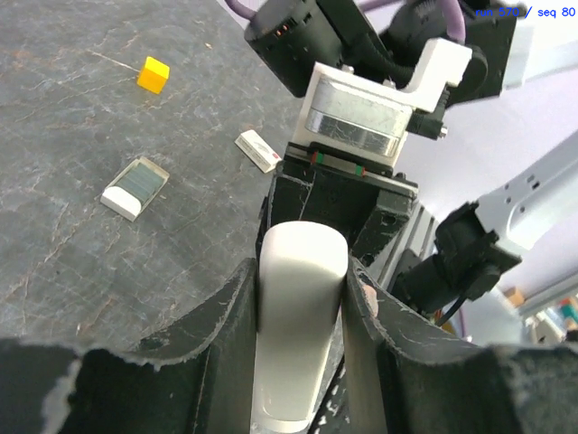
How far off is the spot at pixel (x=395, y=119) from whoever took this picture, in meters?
Around 0.164 meters.
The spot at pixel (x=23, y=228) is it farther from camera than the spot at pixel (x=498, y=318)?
No.
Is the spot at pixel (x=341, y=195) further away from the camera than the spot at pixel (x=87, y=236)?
No.
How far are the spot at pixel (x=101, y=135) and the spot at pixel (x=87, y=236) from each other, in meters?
Around 0.114 meters.
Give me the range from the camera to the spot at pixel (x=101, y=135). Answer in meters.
Around 0.358 meters.
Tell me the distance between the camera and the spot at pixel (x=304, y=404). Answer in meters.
Around 0.158 meters.
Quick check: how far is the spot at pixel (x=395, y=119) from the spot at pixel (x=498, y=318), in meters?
Around 0.632 meters.
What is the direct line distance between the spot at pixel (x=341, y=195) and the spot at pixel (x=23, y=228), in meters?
Around 0.210 meters.
